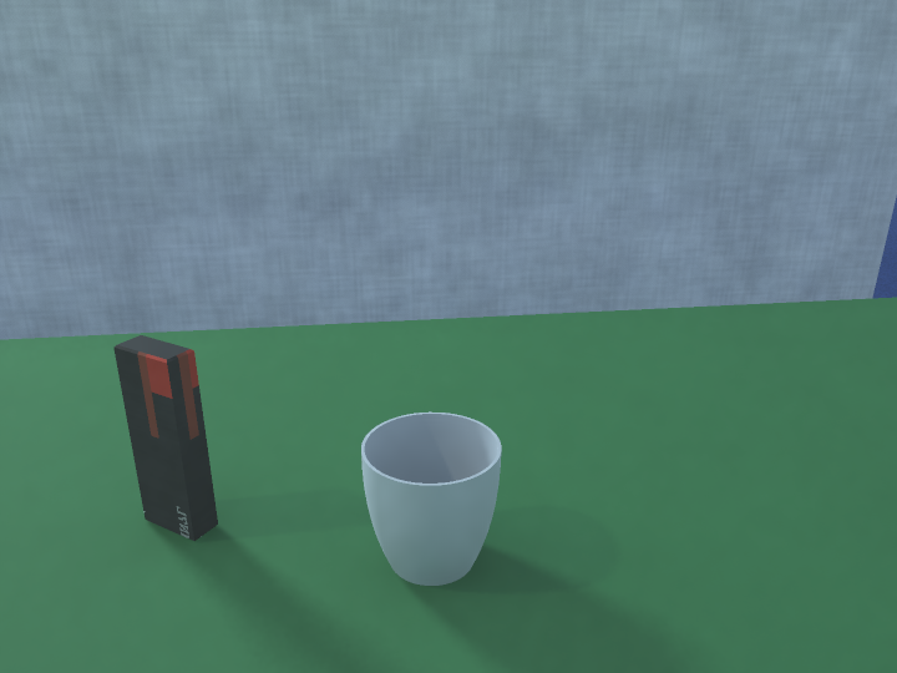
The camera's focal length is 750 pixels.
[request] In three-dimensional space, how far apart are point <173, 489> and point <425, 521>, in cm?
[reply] Roughly 9.7 centimetres.
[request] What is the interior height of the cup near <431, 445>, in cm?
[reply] Roughly 3.8 centimetres.
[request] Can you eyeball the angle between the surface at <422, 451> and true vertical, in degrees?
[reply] Roughly 5°.
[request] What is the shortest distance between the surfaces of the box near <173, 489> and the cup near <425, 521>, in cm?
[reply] Roughly 5.9 centimetres.
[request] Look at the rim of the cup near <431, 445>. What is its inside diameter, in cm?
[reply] Roughly 4.4 centimetres.
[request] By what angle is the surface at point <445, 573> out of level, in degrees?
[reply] Roughly 70°.
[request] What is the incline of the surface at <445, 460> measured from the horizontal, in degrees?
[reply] Roughly 83°.
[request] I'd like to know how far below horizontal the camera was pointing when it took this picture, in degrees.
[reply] Roughly 23°.
